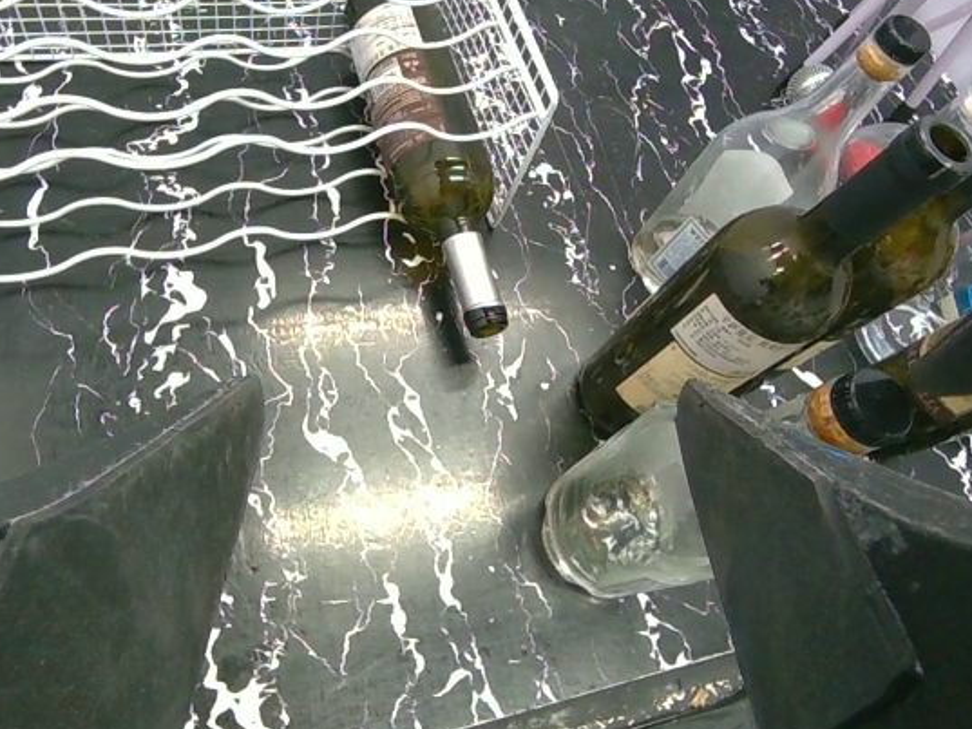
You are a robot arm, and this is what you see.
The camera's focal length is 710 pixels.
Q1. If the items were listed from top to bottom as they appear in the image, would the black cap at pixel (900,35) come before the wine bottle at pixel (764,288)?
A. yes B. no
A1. A

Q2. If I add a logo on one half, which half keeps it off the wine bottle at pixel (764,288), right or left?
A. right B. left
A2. B

